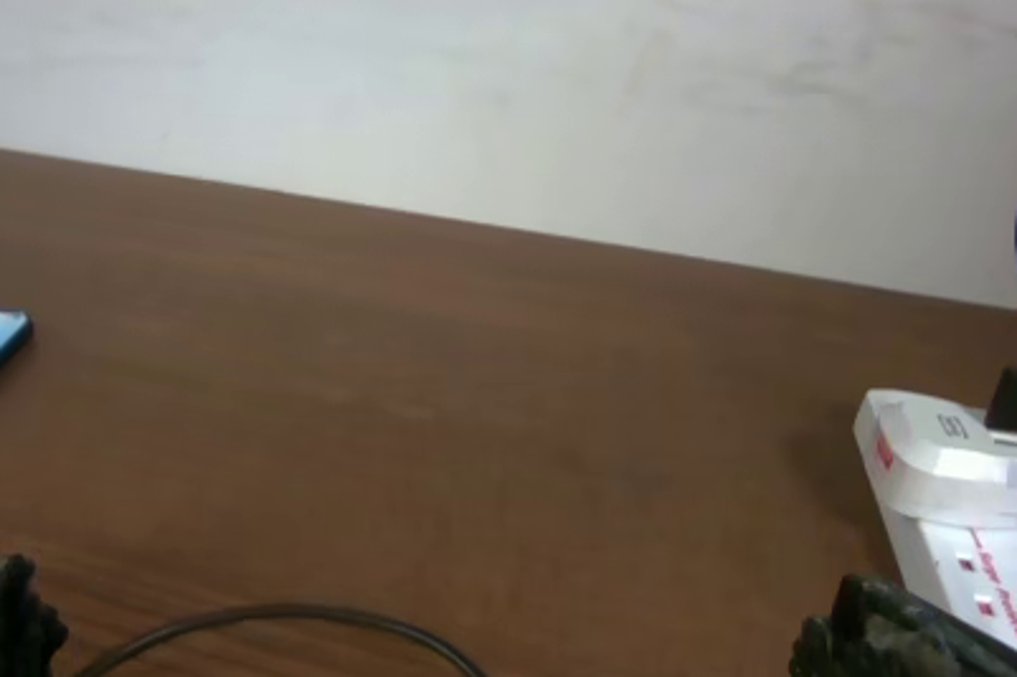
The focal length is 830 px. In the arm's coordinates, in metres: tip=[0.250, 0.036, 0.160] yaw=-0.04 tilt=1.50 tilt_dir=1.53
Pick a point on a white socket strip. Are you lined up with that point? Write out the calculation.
White socket strip: at (1000, 576)
Going straight down, the gripper lands: below the picture
Error right in the picture ≈ 0.224 m
Error up in the picture ≈ 0.159 m
Picture right, in the arm's axes = (cos(yaw), sin(yaw)) = (cos(-0.04), sin(-0.04)) = (0.999, -0.040)
Picture up, in the arm's axes = (-sin(yaw), cos(yaw)) = (0.040, 0.999)
Move = error right * picture right + error up * picture up = 0.224 * (0.999, -0.040) + 0.159 * (0.040, 0.999) = (0.230, 0.150) m
New position = tip + move = (0.250, 0.036) + (0.230, 0.150) = (0.480, 0.186) m
Distance to move = sqrt(0.230^2 + 0.150^2) = 0.275 m
Lined up (within 0.02 m)? 0.275 >= 0.02, so no
